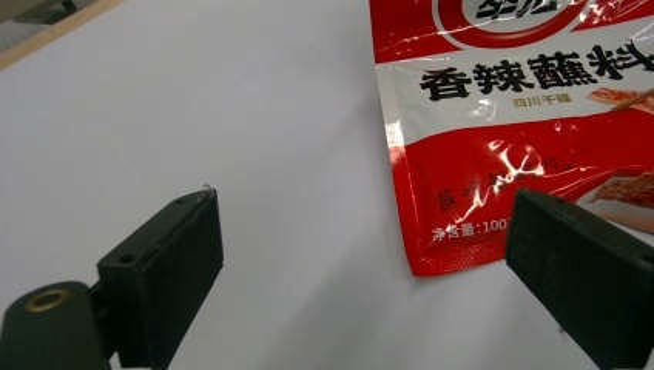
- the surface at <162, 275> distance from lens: 6.8 cm
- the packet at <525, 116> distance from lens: 16.0 cm
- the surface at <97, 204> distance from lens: 19.6 cm
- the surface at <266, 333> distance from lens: 14.4 cm
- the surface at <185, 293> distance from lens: 7.7 cm
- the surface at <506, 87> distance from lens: 17.1 cm
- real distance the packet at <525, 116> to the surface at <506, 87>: 2.1 cm
